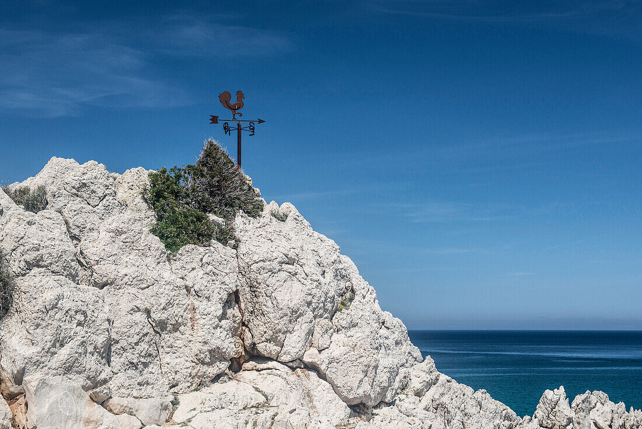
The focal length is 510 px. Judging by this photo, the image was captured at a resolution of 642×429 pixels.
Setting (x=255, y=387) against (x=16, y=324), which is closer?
(x=16, y=324)

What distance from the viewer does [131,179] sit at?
53.4ft

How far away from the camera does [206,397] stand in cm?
1389

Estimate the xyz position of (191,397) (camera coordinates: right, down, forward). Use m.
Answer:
(-3.51, 4.94, 13.87)

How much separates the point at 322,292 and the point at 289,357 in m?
2.36

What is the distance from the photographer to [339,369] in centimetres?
1617

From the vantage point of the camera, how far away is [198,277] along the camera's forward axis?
1484 centimetres

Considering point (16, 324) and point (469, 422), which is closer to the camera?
point (16, 324)

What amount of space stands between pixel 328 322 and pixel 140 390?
6.14m

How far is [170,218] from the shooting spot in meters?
15.9

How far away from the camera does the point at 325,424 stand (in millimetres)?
14297

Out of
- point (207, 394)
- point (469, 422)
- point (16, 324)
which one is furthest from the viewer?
point (469, 422)

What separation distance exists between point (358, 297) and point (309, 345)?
3.07 metres

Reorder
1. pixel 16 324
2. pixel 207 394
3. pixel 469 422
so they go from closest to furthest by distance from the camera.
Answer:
pixel 16 324
pixel 207 394
pixel 469 422

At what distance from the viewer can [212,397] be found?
13.9m

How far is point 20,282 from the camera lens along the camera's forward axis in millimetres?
12180

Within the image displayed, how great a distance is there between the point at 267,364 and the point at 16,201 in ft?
27.8

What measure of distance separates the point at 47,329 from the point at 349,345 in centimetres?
881

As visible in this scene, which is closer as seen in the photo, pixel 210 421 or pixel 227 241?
pixel 210 421

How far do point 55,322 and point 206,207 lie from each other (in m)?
6.32

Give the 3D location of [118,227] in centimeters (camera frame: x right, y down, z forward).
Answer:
(-576, 36, 1463)

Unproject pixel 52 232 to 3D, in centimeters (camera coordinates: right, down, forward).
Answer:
(-692, 47, 1326)

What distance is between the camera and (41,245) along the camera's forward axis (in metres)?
12.8
